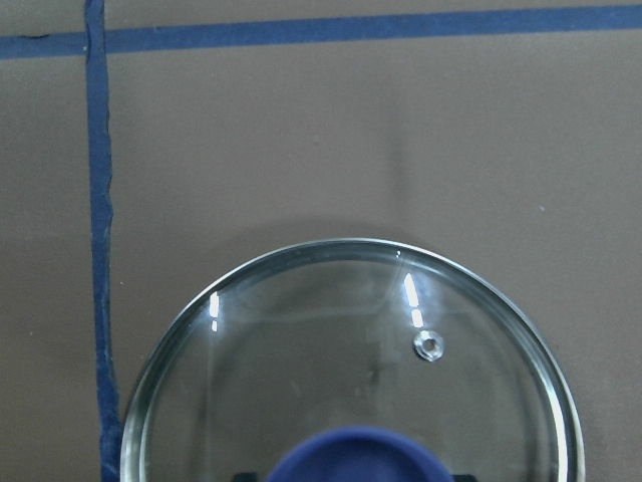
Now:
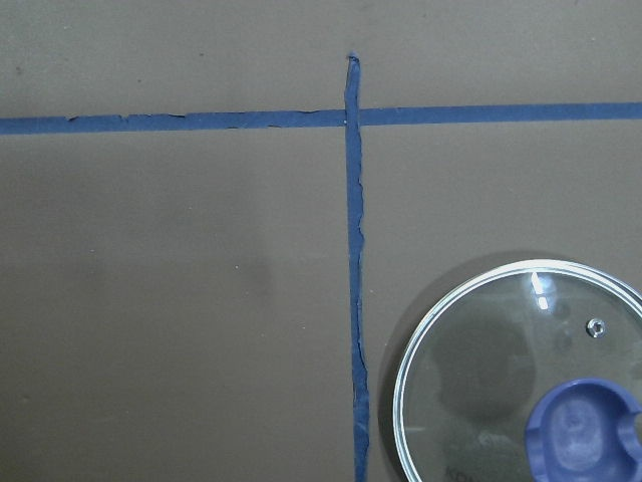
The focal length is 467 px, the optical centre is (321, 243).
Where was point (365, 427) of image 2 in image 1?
[116, 470]
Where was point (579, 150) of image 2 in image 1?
[414, 80]
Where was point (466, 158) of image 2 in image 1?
[253, 95]
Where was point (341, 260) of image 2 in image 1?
[81, 240]
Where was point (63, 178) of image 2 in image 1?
out of view
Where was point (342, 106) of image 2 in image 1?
[81, 28]
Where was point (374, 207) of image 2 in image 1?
[125, 166]
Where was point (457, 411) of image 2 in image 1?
[240, 451]
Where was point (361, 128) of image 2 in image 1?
[107, 56]
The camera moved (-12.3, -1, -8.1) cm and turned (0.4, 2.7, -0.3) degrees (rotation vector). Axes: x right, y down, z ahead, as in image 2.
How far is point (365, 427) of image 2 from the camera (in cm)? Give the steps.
Same point in image 1: (116, 470)
Lens distortion: small
Corrected for the turn = (116, 470) rotated by (-0.4, -2.7, 0.3) degrees = (87, 478)
Parallax in x = 87 - 365 = -278 px
Pixels from centre = 87 - 321 = -234 px
Depth = (focal length * move right - pixels from centre * move ahead) / parallax = (467 * (-12.3) - (-234) * (-8.1)) / (-278) = (-5744.1 - 1895.4) / (-278) = -7639.5 / (-278) = 27.5 cm
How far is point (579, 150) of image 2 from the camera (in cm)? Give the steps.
Same point in image 1: (414, 80)
Lens distortion: small
Corrected for the turn = (414, 80) rotated by (-0.4, -2.7, 0.3) degrees = (392, 85)
Parallax in x = 392 - 579 = -187 px
Pixels from centre = 392 - 321 = 71 px
Depth = (focal length * move right - pixels from centre * move ahead) / parallax = (467 * (-12.3) - 71 * (-8.1)) / (-187) = (-5744.1 - (-575.1)) / (-187) = -5169 / (-187) = 27.6 cm
